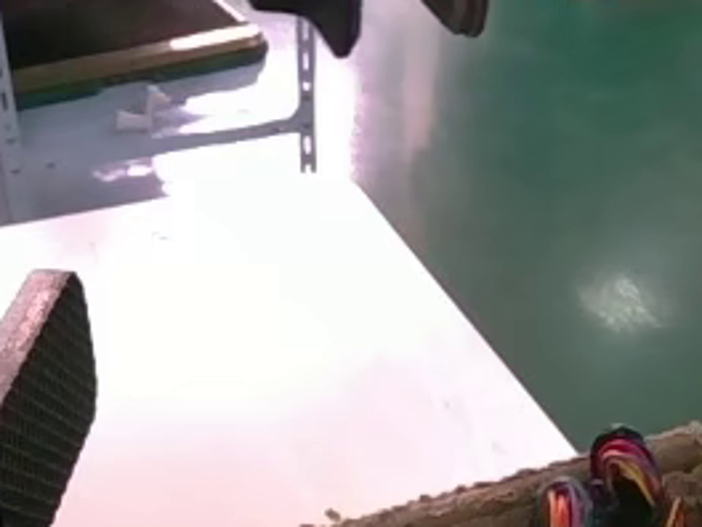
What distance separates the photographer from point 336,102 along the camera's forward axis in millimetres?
2582

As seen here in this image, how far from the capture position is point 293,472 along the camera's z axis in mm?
829

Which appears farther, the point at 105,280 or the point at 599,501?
the point at 105,280

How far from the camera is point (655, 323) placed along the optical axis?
6.343 ft

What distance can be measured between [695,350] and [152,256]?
1.109 m

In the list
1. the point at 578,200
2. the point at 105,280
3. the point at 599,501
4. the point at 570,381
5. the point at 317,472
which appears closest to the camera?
the point at 599,501

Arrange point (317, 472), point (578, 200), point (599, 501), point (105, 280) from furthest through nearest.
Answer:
1. point (578, 200)
2. point (105, 280)
3. point (317, 472)
4. point (599, 501)

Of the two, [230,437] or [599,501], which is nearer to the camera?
[599,501]

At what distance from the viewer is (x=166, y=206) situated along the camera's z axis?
1130 millimetres

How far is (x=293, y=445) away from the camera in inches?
33.56

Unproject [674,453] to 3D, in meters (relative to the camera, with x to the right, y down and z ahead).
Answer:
(0.132, 0.078, 0.471)

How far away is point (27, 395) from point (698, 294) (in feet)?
6.490

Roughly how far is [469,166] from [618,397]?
72.3 centimetres

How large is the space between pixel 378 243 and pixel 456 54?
1.789 m

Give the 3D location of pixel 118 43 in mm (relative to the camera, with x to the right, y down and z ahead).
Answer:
(-367, -348, 1844)

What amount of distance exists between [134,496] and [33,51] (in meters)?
1.172

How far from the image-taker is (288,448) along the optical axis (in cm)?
84.9

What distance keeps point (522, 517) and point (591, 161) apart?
1.981m

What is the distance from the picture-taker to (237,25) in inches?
74.49

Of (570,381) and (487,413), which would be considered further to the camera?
(570,381)

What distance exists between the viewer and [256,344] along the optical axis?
0.946 metres

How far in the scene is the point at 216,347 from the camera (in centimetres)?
94.8

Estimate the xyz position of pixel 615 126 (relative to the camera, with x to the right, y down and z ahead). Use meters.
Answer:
(0.574, -0.297, 2.486)
